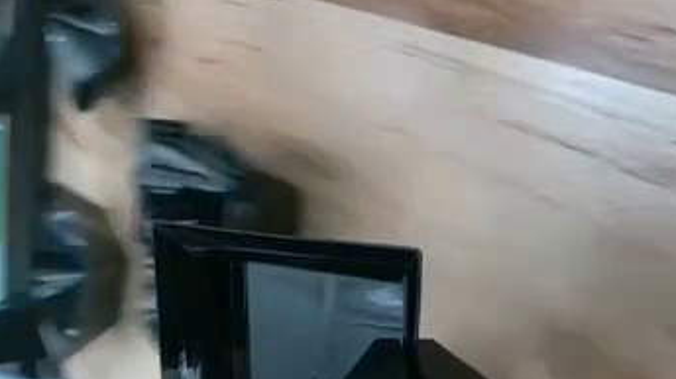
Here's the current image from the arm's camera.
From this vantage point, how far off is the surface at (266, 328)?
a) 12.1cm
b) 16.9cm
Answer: a) 12.1cm
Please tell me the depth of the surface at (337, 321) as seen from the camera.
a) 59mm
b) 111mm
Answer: b) 111mm
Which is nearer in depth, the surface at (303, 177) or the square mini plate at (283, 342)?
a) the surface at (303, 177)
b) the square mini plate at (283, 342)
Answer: b) the square mini plate at (283, 342)
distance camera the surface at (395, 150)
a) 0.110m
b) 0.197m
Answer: b) 0.197m
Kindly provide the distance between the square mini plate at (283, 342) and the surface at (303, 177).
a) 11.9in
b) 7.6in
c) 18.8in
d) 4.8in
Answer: d) 4.8in
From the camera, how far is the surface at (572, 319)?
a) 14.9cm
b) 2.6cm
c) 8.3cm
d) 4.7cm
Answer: a) 14.9cm
